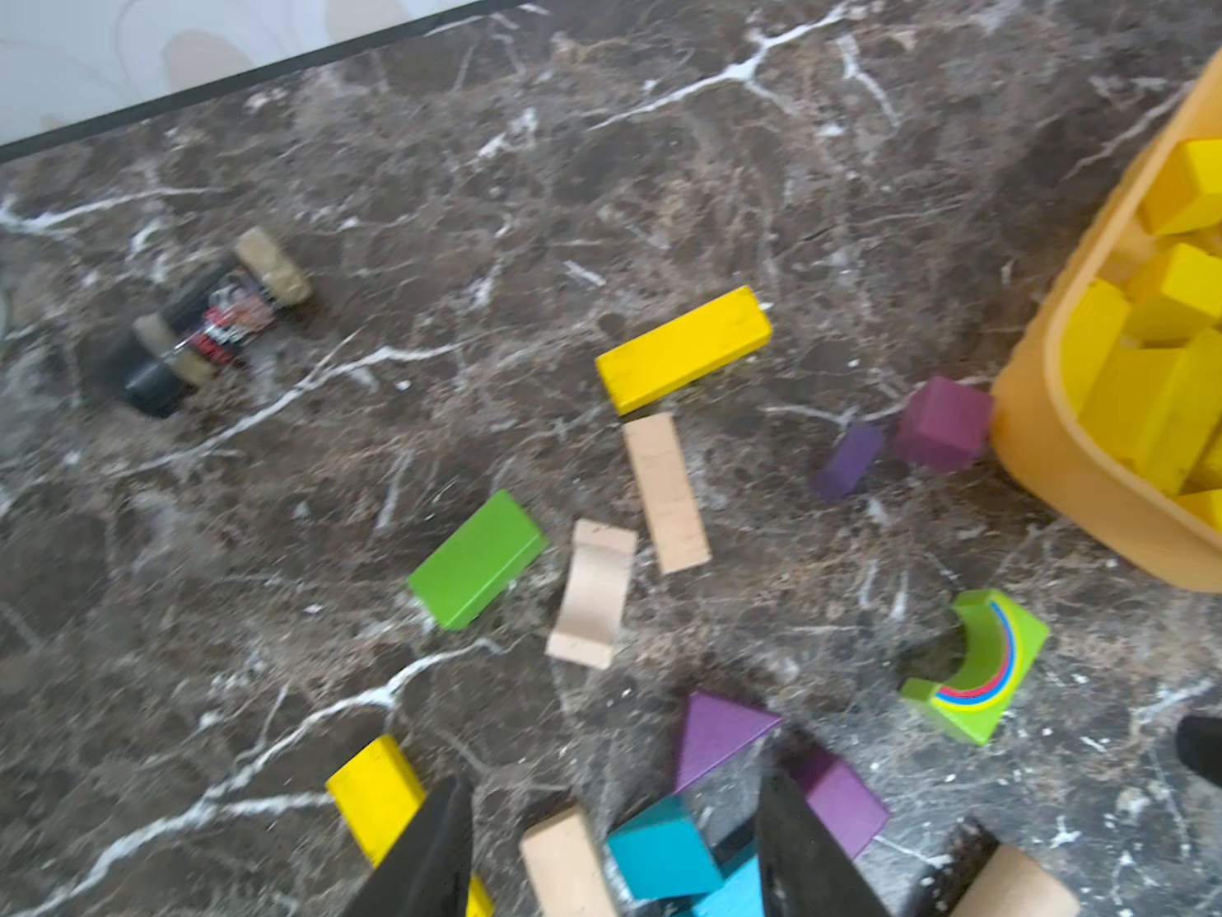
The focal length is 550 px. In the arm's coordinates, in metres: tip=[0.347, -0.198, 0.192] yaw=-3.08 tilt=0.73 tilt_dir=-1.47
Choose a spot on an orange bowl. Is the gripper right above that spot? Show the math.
Orange bowl: pixel (1087, 513)
Going straight down, the gripper lands at: (624, 704)
Offset right in the picture ≈ 0.214 m
Offset up in the picture ≈ 0.080 m
Picture right, in the arm's axes = (cos(yaw), sin(yaw)) = (cos(-3.08), sin(-3.08)) = (-0.998, -0.062)
Picture up, in the arm's axes = (-sin(yaw), cos(yaw)) = (0.062, -0.998)
Move = offset right · picture right + offset up · picture up = 0.214 · (-0.998, -0.062) + 0.080 · (0.062, -0.998) = (-0.209, -0.093) m
Goal = tip + move = (0.347, -0.198) + (-0.209, -0.093) = (0.138, -0.291) m
Distance to move = √((-0.209)² + (-0.093)²) = 0.229 m
Lined up (within 0.02 m)? 0.229 ≥ 0.02, so no
